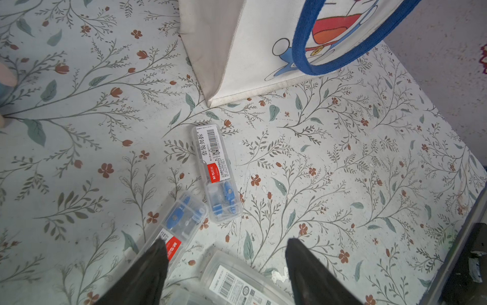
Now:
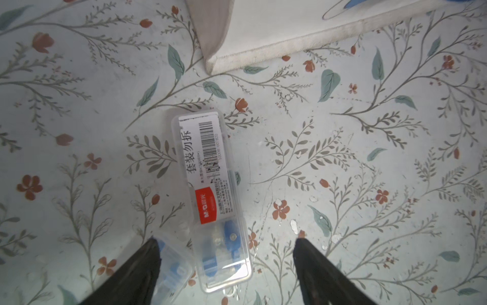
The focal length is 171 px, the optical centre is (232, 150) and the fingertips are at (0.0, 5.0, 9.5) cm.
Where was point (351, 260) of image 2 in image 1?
[300, 209]
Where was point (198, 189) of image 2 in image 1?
[209, 164]
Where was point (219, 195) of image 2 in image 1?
[220, 167]
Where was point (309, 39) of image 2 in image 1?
[260, 89]
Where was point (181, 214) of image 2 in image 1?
[197, 184]
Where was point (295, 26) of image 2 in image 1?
[252, 84]
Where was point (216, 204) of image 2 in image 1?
[219, 172]
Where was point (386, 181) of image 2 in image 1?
[313, 162]
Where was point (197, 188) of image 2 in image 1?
[208, 163]
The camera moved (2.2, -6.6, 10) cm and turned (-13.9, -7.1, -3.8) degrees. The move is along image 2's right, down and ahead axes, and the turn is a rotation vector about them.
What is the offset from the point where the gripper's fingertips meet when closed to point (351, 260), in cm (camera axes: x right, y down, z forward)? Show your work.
Same point in image 1: (300, 209)
Lens distortion: small
Corrected for the turn = (300, 209) rotated by (13.9, 7.1, 3.8) degrees = (318, 172)
Parallax in y = 172 − 260 = -88 px
Pixels from centre = 172 − 150 = 22 px
Depth = (focal length × move down − pixels from centre × move ahead) / parallax = (171 × (-6.6) − 22 × 10) / (-88) = (-1128.6 − 220) / (-88) = -1348.6 / (-88) = 15.3 cm
Right of the camera ≈ 10.7 cm
Down from the camera ≈ 9.2 cm
From the fingertips = (right, down, depth) − fingertips = (10.7, 9.2, 15.3) − (0.0, 5.0, 9.5) = (10.7, 4.2, 5.8) cm
Between the fingers? no
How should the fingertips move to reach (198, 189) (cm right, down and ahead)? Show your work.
Same point in image 1: (209, 164)
Lens distortion: small
Corrected for the turn = (209, 164) rotated by (13.9, 7.1, 3.8) degrees = (231, 121)
Parallax in y = 121 − 189 = -68 px
Pixels from centre = 121 − 150 = -29 px
Depth = (focal length × move down − pixels from centre × move ahead) / parallax = (171 × (-6.6) − (-29) × 10) / (-68) = (-1128.6 − (-290)) / (-68) = -838.6 / (-68) = 12.3 cm
Right of the camera ≈ -2.4 cm
Down from the camera ≈ 2.6 cm
From the fingertips = (right, down, depth) − fingertips = (-2.4, 2.6, 12.3) − (0.0, 5.0, 9.5) = (-2.4, -2.4, 2.8) cm
Between the fingers? no
